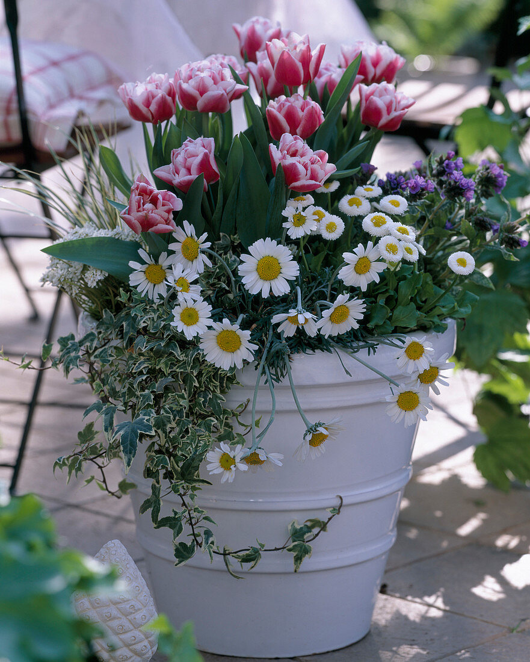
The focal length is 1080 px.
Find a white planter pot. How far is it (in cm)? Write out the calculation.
Pixel: (299, 497)
Edge pixels: (214, 650), (450, 325)
Size in pixels = sqrt((450 - 214)**2 + (650 - 325)**2) = 402 px
True size ~ 46.2 cm
Depth = focal length * true size / size in pixels = 1080 * 46.2 / 402 = 124.1 cm
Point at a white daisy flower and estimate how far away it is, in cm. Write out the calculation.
Pixel: (268, 268)
Edge pixels: (242, 255), (291, 280)
Size in pixels = sqrt((291 - 242)**2 + (280 - 255)**2) = 55 px
True size ~ 5.7 cm
Depth = focal length * true size / size in pixels = 1080 * 5.7 / 55 = 111.9 cm
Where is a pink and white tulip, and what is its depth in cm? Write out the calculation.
Pixel: (206, 86)
Edge pixels: (174, 80), (242, 93)
Size in pixels = sqrt((242 - 174)**2 + (93 - 80)**2) = 69 px
True size ~ 7.4 cm
Depth = focal length * true size / size in pixels = 1080 * 7.4 / 69 = 115.8 cm
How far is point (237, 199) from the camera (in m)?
1.22
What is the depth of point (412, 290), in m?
1.19
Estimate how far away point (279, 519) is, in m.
1.21
